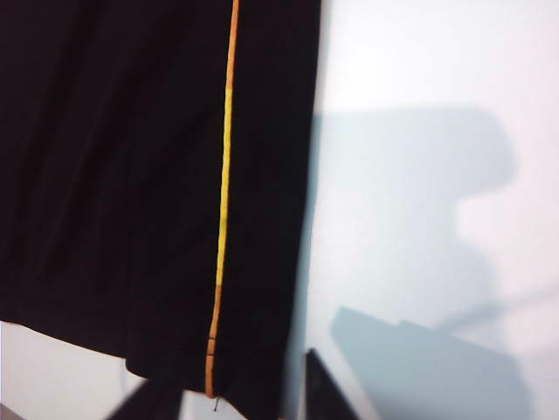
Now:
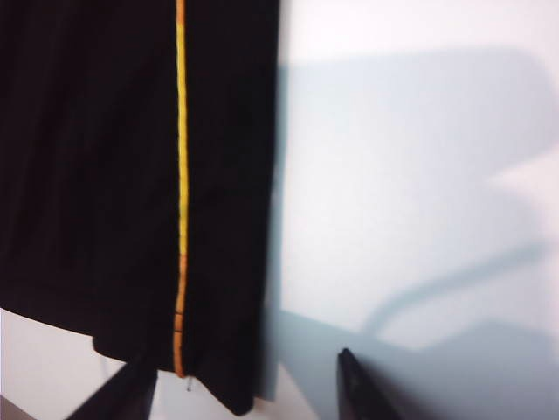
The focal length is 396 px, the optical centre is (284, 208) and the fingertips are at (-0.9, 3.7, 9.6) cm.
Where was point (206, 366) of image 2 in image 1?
[234, 387]
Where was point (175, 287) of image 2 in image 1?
[210, 314]
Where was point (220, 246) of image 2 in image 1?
[252, 279]
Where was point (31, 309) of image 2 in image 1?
[59, 330]
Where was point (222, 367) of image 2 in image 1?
[250, 388]
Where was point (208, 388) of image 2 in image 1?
[236, 408]
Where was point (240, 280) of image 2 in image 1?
[269, 310]
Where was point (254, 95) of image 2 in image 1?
[291, 143]
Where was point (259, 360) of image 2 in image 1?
[282, 383]
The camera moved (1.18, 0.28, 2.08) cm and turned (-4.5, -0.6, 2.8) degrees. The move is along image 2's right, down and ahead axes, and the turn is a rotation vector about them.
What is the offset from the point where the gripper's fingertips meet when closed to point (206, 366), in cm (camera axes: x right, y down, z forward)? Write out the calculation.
Same point in image 1: (234, 387)
Lens distortion: small
Corrected for the turn = (234, 387) rotated by (4.5, 0.6, -2.8) degrees = (247, 353)
Parallax in x = 247 − 206 = 41 px
Pixels from centre = 247 − 284 = -37 px
Depth = (focal length × move right − pixels from centre × move ahead) ÷ parallax = (396 × 1.18 − (-37) × 2.08) ÷ 41 = (467.28 − (-76.96)) ÷ 41 = 544.24 ÷ 41 = 13.3 cm
Right of the camera = (x − centre x) × depth ÷ focal length = (206 − 284) × 13.3 ÷ 396 = -2.6 cm
Down from the camera = (y − centre y) × depth ÷ focal length = (366 − 208) × 13.3 ÷ 396 = 5.3 cm
Offset = (right, down, depth) − fingertips = (-2.6, 5.3, 13.3) − (-0.9, 3.7, 9.6) = (-1.7, 1.6, 3.7) cm
Between the fingers? no
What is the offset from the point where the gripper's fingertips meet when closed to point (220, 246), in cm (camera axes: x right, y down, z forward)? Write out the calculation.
Same point in image 1: (252, 279)
Lens distortion: small
Corrected for the turn = (252, 279) rotated by (4.5, 0.6, -2.8) degrees = (259, 249)
Parallax in x = 259 − 220 = 39 px
Pixels from centre = 259 − 284 = -25 px
Depth = (focal length × move right − pixels from centre × move ahead) ÷ parallax = (396 × 1.18 − (-25) × 2.08) ÷ 39 = (467.28 − (-52)) ÷ 39 = 519.28 ÷ 39 = 13.3 cm
Right of the camera = (x − centre x) × depth ÷ focal length = (220 − 284) × 13.3 ÷ 396 = -2.1 cm
Down from the camera = (y − centre y) × depth ÷ focal length = (246 − 208) × 13.3 ÷ 396 = 1.3 cm
Offset = (right, down, depth) − fingertips = (-2.1, 1.3, 13.3) − (-0.9, 3.7, 9.6) = (-1.2, -2.4, 3.7) cm
Between the fingers? no
